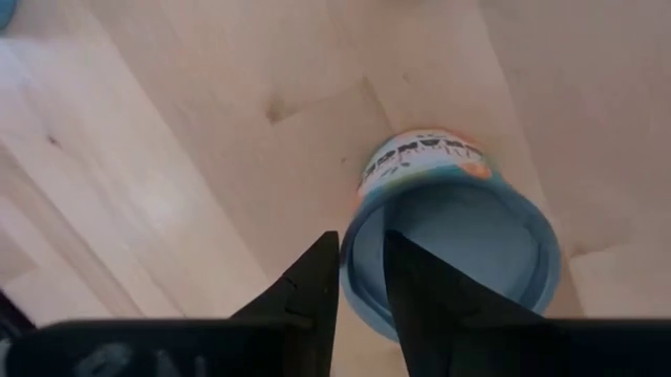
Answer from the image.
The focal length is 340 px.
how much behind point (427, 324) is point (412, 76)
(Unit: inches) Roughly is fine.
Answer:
3
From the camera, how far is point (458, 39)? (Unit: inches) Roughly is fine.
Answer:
5
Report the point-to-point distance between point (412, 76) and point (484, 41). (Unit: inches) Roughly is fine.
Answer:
1
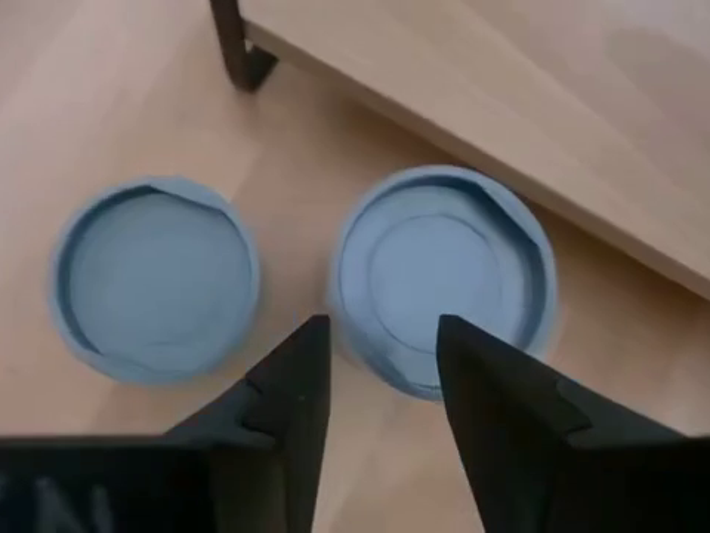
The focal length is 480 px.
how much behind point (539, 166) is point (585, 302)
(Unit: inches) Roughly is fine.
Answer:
2
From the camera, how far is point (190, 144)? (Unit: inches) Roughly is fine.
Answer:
7
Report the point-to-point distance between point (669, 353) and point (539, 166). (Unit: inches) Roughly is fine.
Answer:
4
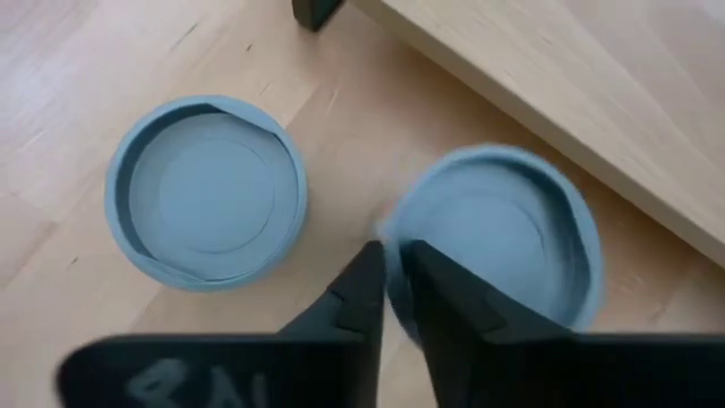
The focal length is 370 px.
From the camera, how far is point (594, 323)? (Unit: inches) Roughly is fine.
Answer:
6
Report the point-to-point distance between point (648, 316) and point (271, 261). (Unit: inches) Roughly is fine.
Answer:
7
